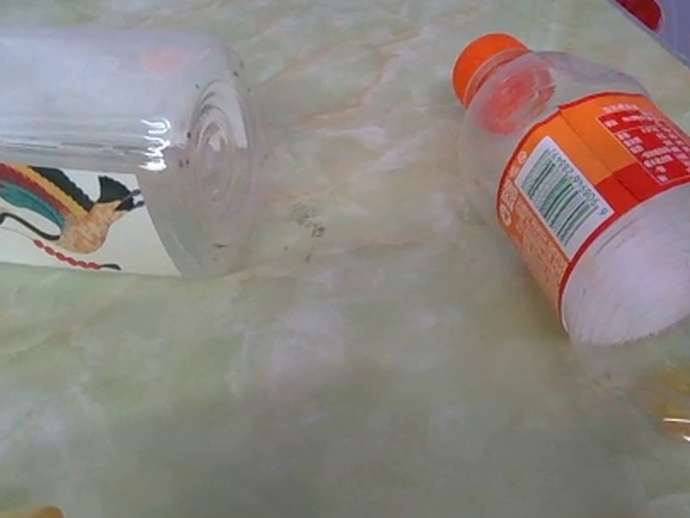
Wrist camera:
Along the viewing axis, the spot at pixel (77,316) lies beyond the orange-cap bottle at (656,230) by 6.7 cm.
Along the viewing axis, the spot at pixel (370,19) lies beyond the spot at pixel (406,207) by 9.6 cm.
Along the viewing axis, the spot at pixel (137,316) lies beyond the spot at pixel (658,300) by 7.0 cm.
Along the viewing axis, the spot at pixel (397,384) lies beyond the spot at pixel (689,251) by 4.8 cm.
